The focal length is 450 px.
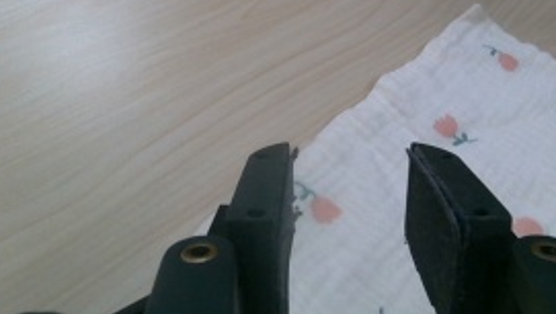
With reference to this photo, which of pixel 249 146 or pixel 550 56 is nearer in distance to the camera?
pixel 249 146

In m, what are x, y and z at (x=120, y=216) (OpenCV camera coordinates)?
(-0.071, 0.027, 0.207)

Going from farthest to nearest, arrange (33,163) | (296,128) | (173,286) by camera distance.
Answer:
(296,128) → (33,163) → (173,286)

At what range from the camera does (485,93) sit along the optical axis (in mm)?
285

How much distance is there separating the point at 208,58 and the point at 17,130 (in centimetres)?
11.0

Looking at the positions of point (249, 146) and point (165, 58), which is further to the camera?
point (165, 58)

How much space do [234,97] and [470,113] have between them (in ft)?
0.48

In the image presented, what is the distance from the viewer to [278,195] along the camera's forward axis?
0.275ft

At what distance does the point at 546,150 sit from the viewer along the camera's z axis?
25.8 cm

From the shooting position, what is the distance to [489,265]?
71mm

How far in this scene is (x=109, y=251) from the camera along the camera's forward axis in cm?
19.7

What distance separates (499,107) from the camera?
278 millimetres

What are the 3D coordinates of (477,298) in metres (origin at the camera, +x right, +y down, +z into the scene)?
(0.034, 0.024, 0.073)

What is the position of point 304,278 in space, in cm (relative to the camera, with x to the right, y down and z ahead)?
(1.2, 5.3, 19.6)

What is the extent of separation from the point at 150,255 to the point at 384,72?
0.598ft

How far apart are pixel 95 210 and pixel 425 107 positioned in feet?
0.63

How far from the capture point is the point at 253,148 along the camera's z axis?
0.24 metres

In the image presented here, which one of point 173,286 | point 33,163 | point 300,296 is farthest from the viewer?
point 33,163

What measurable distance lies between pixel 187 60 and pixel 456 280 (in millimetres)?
233

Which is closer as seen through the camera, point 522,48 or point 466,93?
point 466,93

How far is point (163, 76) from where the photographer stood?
265 mm

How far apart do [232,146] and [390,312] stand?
0.371 feet

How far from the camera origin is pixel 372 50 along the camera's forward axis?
301mm
